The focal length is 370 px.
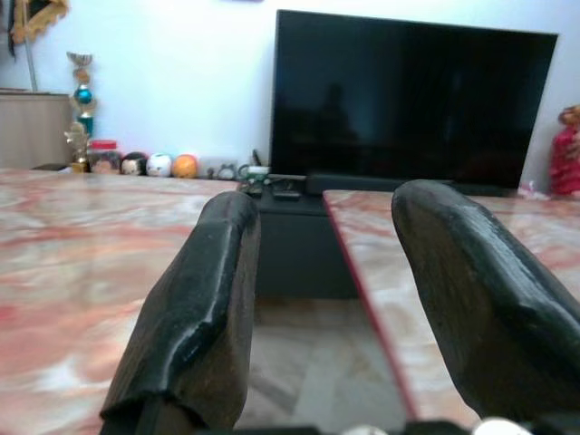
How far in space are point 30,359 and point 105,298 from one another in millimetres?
96

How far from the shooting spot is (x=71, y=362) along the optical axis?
29.5 cm

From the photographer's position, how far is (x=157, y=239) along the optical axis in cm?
54.4

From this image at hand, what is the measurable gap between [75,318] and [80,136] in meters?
1.311

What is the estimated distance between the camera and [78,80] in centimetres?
146.7

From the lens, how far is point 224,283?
0.198 feet

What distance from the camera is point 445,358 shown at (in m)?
0.078

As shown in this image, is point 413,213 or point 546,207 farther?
point 546,207

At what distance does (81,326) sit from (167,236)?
0.753 ft

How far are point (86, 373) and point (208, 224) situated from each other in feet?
0.919

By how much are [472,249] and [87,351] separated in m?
0.334

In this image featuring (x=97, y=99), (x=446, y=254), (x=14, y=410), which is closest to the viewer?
(x=446, y=254)

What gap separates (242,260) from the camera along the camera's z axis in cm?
7.0

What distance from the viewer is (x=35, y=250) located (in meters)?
0.483

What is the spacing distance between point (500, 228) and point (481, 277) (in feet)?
0.039

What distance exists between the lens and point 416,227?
89 mm

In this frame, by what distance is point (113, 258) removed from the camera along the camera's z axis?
1.566 feet

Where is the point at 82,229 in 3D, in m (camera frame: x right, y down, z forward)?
(-0.316, 0.025, 0.564)

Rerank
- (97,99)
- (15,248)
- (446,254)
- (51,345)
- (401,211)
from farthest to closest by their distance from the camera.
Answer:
1. (97,99)
2. (15,248)
3. (51,345)
4. (401,211)
5. (446,254)

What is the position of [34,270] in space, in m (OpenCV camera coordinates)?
(-0.299, 0.068, 0.434)

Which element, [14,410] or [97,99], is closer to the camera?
[14,410]

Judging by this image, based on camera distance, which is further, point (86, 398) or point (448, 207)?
point (86, 398)

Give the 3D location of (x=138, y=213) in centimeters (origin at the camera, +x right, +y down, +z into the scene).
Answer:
(-26.5, 0.1, 65.0)
